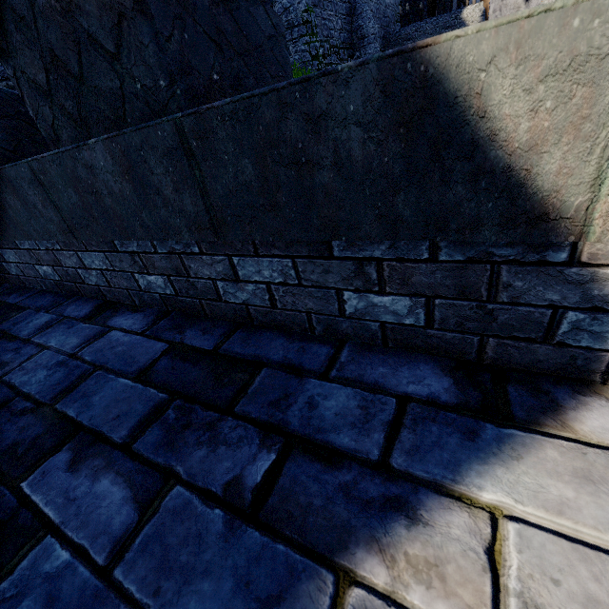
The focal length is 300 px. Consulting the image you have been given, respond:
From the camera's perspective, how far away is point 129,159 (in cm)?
144

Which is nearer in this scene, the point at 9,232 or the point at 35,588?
the point at 35,588

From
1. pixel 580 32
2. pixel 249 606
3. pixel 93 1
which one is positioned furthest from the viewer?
pixel 93 1

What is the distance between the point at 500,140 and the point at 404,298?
0.59m

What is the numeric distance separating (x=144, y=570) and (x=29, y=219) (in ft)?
8.40

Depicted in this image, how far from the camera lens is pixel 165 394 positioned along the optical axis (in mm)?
1415

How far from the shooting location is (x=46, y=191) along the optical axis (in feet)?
6.40

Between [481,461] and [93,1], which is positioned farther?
[93,1]

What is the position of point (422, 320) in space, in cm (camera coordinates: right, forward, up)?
(47, 122, -6)

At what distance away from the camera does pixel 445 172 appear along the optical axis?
34.9 inches

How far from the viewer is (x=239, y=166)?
47.0 inches

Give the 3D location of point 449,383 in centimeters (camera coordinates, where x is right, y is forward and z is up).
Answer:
(55, 116, -30)

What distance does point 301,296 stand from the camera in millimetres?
1453

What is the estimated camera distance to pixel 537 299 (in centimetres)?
98

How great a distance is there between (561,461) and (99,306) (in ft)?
9.50

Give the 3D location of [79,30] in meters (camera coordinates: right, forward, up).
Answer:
(-1.10, 1.49, 1.34)

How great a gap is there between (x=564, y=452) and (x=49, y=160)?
2676mm

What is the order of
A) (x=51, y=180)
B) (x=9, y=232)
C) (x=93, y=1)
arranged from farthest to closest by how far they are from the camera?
1. (x=9, y=232)
2. (x=51, y=180)
3. (x=93, y=1)

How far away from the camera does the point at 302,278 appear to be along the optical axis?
1386mm

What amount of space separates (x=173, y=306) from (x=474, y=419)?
1.82 m

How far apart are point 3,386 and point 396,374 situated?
217 centimetres

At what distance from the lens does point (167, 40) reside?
4.59 feet

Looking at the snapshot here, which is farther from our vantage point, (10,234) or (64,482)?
(10,234)
